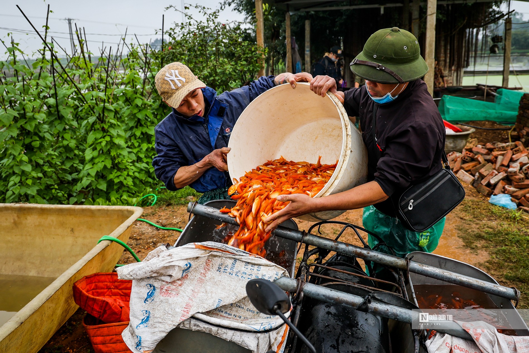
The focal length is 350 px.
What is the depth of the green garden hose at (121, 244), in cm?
314.8
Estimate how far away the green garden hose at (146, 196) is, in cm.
551.6
